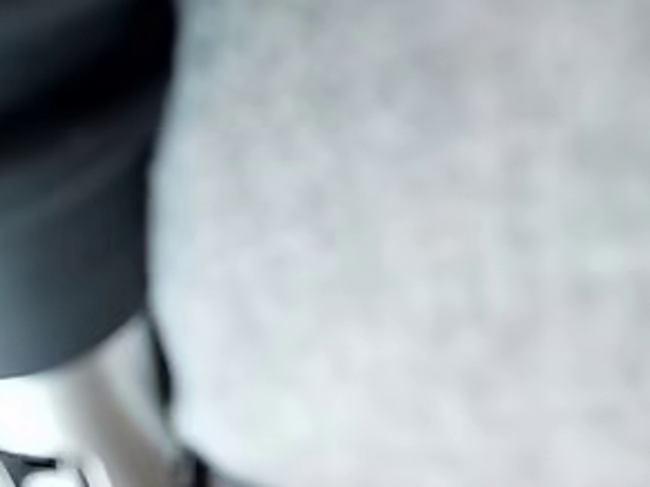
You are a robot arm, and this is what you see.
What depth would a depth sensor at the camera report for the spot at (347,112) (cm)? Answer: roughly 7 centimeters
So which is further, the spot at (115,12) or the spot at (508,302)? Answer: the spot at (508,302)
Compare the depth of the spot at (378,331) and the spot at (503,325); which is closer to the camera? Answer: the spot at (378,331)
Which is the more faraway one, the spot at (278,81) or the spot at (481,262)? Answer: the spot at (481,262)
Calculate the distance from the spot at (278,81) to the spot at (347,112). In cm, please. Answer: roughly 1 centimeter
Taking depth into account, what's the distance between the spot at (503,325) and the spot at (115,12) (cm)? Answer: roughly 7 centimeters
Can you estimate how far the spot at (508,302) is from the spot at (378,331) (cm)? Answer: roughly 4 centimeters
